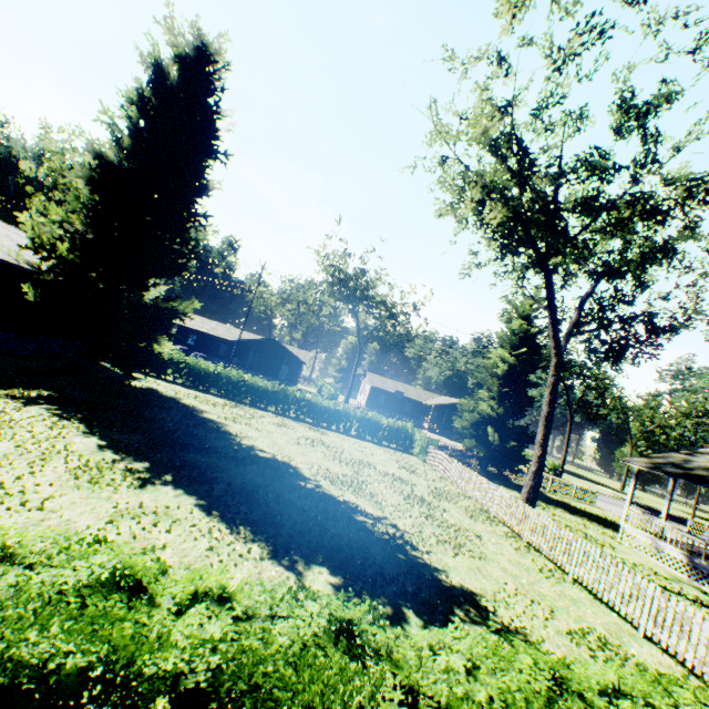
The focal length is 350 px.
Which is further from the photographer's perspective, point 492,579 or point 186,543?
point 492,579

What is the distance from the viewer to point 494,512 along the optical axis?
16.6 m

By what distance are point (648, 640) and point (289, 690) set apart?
447 inches

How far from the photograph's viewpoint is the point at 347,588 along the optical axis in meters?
7.26

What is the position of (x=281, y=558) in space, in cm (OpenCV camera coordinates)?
(-155, 437, 759)

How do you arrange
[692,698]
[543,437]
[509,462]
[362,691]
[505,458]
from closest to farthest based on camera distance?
1. [362,691]
2. [692,698]
3. [543,437]
4. [509,462]
5. [505,458]

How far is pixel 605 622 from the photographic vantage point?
9492 mm

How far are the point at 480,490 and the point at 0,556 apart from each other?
18.6 metres

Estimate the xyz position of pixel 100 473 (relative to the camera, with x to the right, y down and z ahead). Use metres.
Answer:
(-6.21, 2.91, 8.66)

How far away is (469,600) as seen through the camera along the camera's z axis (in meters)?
8.32

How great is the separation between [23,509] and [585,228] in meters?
18.9

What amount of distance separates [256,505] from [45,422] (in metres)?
7.19

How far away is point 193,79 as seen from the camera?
18391 millimetres

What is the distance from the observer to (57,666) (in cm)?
255

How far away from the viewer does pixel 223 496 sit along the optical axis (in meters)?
9.67

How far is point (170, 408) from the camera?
58.6 ft

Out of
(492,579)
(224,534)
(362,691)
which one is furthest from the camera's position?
(492,579)

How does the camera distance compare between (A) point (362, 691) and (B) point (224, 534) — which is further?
(B) point (224, 534)

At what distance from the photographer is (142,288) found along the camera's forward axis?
19.6 metres

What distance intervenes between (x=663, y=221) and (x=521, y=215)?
6.54 meters

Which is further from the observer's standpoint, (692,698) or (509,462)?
(509,462)

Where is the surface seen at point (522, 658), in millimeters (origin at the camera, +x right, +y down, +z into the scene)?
(1829, 3314, 3863)

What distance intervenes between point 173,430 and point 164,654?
1281 cm
